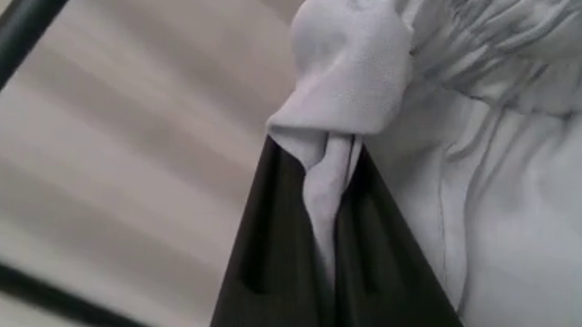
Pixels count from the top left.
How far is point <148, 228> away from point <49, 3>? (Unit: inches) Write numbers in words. Thirty-two inches.
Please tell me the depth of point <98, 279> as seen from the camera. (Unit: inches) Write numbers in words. Forty-one inches.
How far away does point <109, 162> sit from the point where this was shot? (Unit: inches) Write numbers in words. Thirty-eight inches.
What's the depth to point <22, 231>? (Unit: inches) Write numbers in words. Thirty-six inches.
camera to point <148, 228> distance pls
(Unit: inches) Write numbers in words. Forty-two inches.
